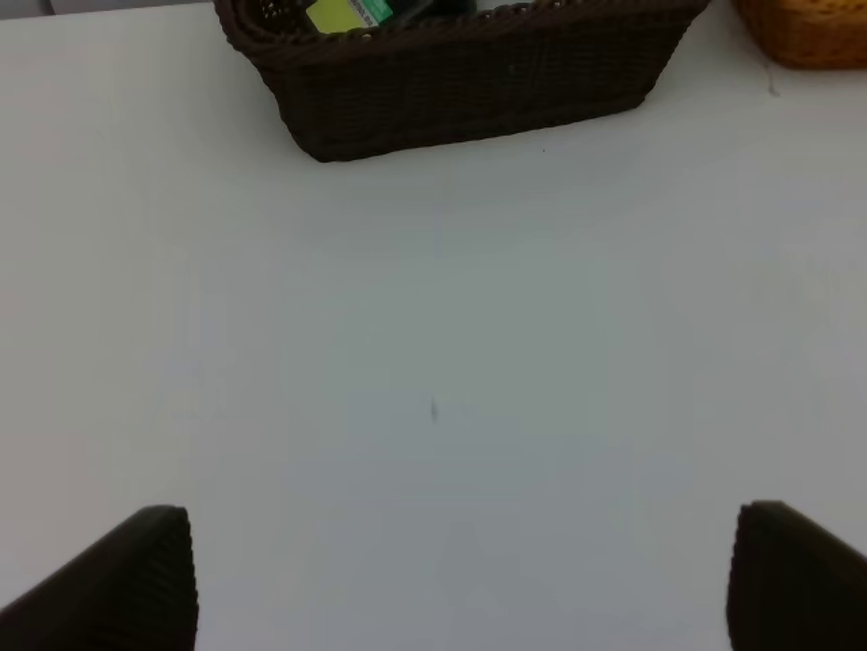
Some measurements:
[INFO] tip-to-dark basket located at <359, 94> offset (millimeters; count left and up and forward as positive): (48, 15, 391)
